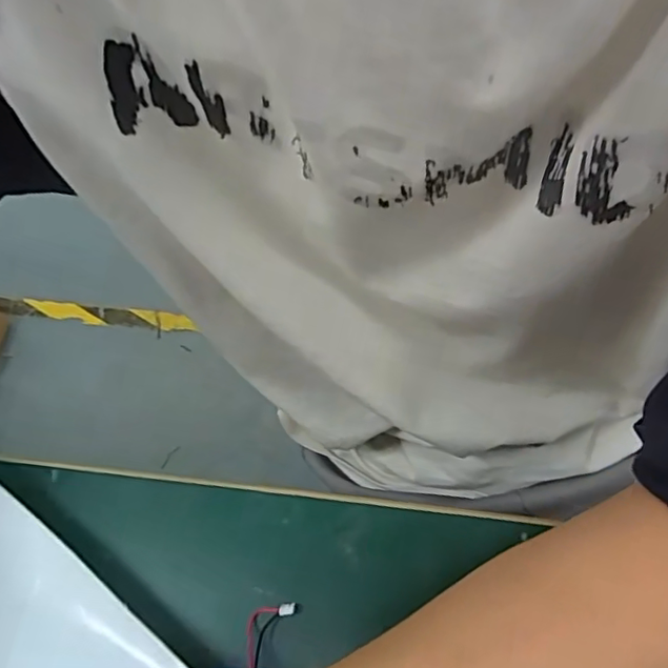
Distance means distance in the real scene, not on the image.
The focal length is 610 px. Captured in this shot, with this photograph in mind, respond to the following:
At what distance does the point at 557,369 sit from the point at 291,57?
266 millimetres

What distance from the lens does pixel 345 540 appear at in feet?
0.970

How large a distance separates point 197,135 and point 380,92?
95 millimetres

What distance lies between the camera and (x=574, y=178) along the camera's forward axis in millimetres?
210

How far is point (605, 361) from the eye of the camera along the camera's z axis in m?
0.346

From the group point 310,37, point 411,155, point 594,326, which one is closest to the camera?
point 310,37

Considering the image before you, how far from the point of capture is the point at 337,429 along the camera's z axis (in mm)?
419

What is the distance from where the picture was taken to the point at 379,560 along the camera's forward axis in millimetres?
290

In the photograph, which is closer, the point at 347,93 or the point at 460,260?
the point at 347,93

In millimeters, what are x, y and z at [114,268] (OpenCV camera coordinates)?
(-406, -107, 1251)

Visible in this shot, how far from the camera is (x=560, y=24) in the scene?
0.178 metres

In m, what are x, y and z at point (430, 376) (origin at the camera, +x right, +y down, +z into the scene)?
(0.061, 0.028, 0.371)

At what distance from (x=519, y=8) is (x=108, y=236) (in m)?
1.199

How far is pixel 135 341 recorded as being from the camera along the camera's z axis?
1.199m

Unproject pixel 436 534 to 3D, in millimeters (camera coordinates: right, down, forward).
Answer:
(52, 103, 293)

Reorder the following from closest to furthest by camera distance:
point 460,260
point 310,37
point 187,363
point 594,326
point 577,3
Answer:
point 577,3
point 310,37
point 460,260
point 594,326
point 187,363

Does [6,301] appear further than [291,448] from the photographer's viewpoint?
Yes

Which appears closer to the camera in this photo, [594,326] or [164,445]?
[594,326]

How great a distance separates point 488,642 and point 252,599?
14.4 centimetres

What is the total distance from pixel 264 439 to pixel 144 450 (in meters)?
0.214

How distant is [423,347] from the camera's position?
0.359 meters

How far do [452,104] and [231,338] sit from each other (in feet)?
0.694

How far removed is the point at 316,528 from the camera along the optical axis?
30.1cm
